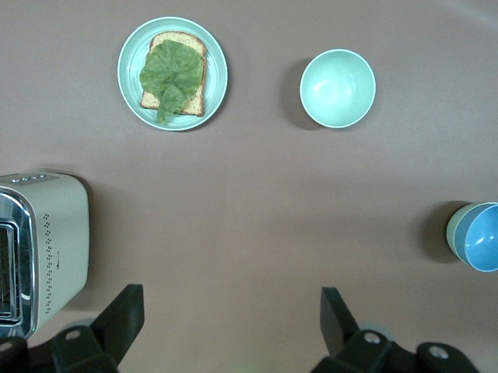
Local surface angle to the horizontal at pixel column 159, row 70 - 1 deg
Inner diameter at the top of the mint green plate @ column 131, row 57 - 19.1 cm
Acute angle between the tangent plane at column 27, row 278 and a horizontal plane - 3 deg
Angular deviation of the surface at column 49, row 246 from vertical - 1 deg
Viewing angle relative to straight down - 9 deg
